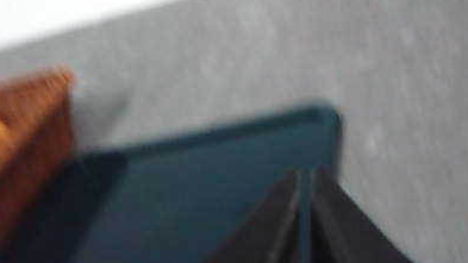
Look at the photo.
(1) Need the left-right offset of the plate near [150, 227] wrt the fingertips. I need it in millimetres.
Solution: Left 106 millimetres
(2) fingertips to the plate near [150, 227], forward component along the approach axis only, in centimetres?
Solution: 20.4 centimetres
